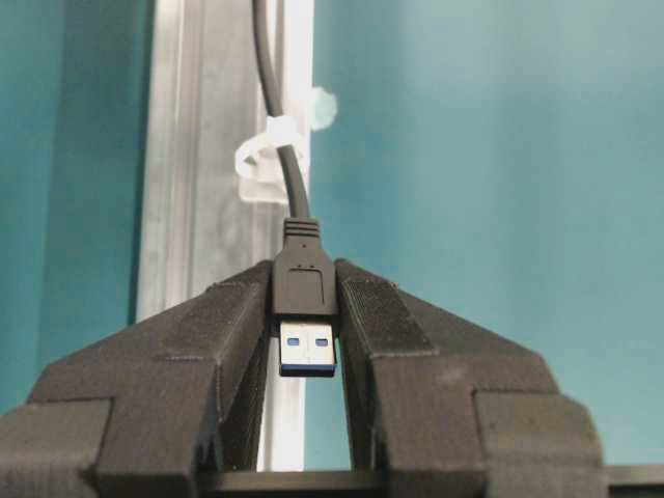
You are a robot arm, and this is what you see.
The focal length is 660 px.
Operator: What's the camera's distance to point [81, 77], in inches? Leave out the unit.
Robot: 10.7
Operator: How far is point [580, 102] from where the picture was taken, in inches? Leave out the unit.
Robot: 11.1
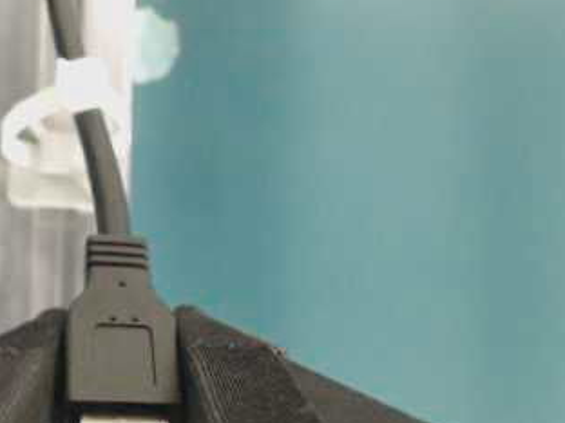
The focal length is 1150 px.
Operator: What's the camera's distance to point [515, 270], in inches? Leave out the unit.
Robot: 11.0
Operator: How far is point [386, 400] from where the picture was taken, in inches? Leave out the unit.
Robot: 10.5
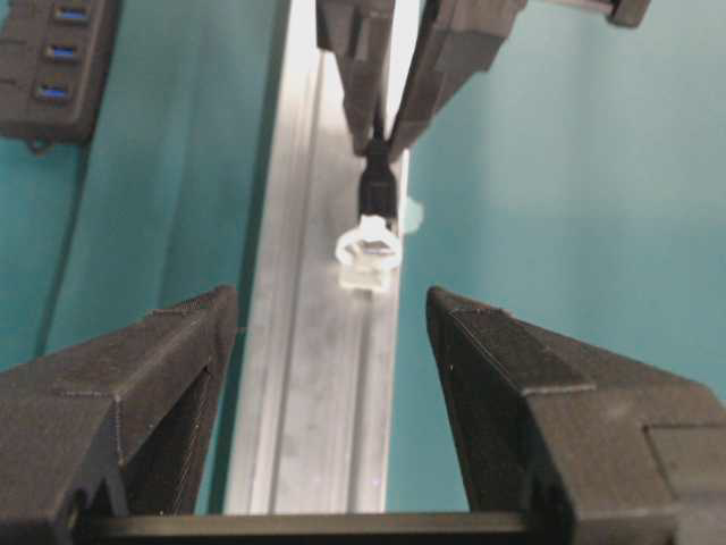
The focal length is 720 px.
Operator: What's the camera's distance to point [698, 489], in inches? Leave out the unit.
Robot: 2.7
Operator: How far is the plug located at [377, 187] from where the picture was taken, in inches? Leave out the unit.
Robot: 10.6
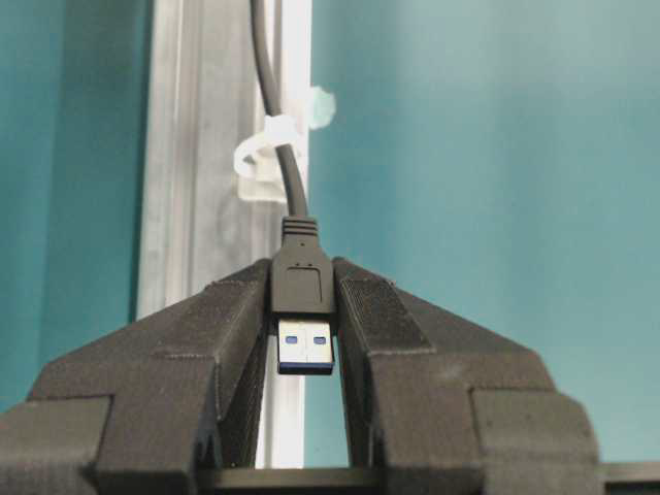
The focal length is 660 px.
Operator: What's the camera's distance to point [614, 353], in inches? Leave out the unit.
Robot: 10.4
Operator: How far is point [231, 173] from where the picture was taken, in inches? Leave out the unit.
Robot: 10.0
